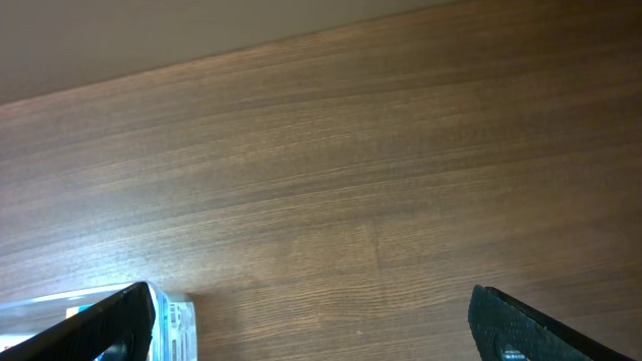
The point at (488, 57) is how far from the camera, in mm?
Seen from the camera, the point at (488, 57) lies at a depth of 444 millimetres.
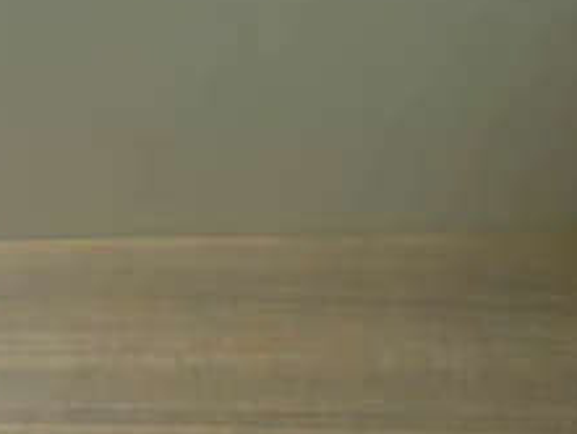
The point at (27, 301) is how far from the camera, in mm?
Seen from the camera, the point at (27, 301) lies at a depth of 545 millimetres.
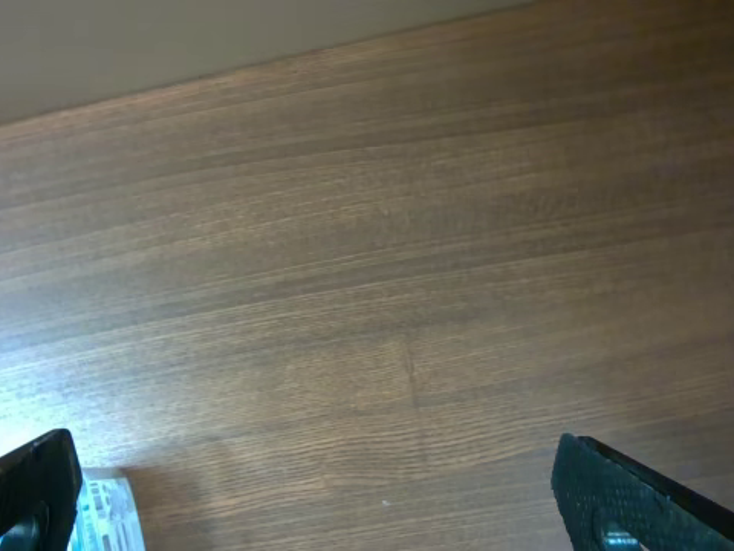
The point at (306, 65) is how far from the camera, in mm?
Seen from the camera, the point at (306, 65) lies at a depth of 470 millimetres.
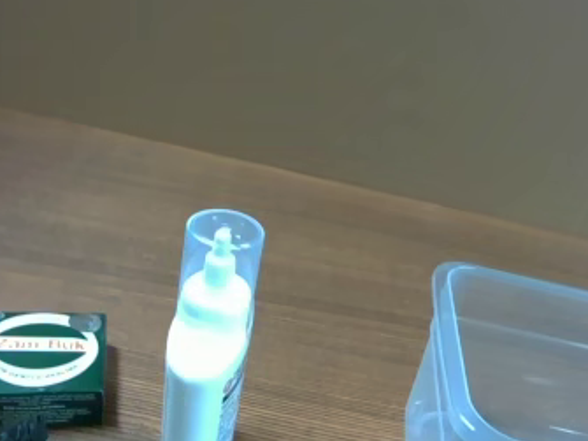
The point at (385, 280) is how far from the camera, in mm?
Seen from the camera, the point at (385, 280) lies at a depth of 462 millimetres.
